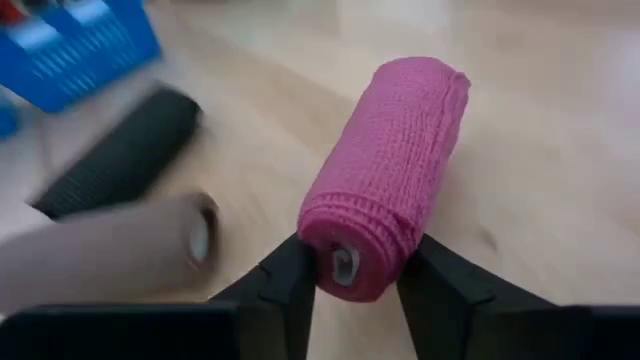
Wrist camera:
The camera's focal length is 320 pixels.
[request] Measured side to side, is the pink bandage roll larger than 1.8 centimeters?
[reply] Yes
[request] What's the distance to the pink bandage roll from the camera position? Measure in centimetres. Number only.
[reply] 8.9
